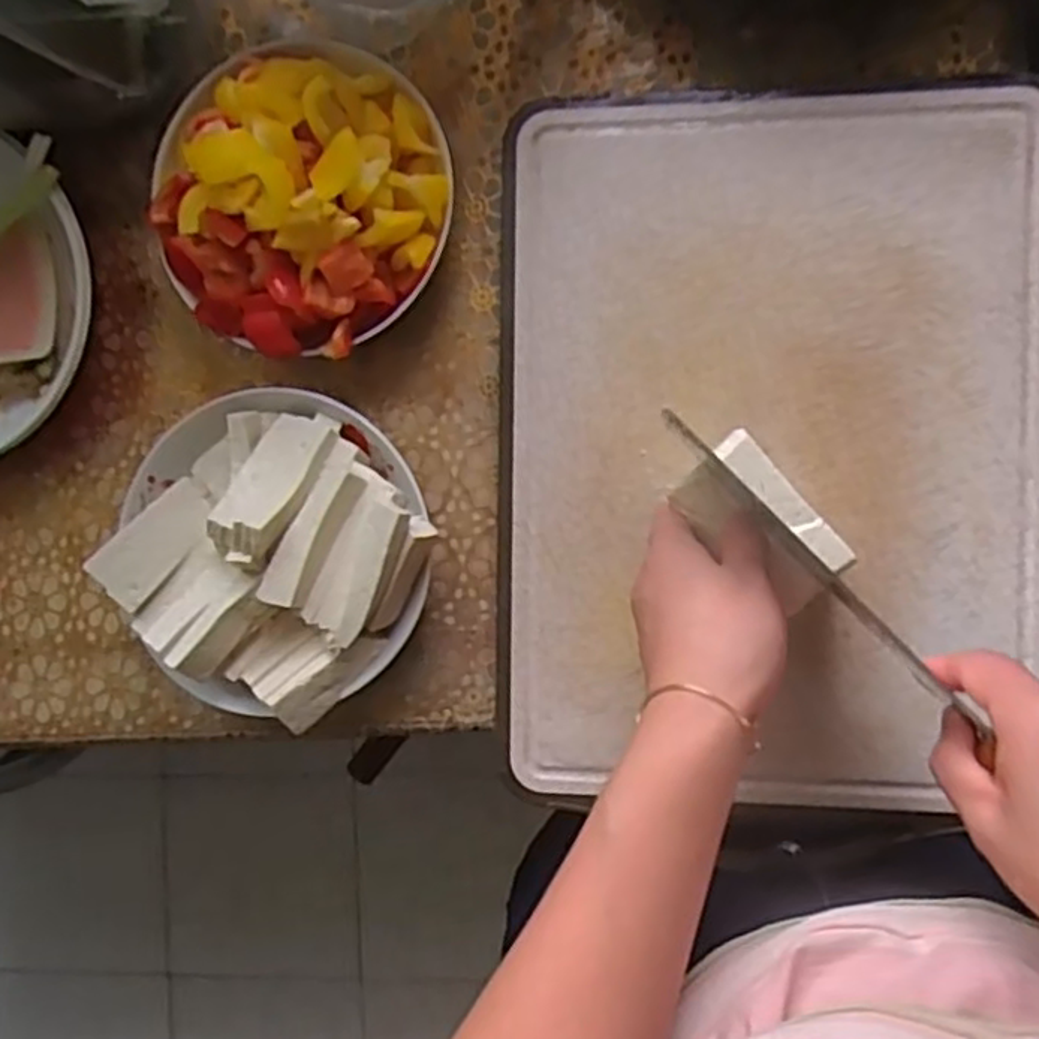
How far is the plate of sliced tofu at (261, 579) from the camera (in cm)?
51.4
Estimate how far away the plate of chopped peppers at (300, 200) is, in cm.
49.7
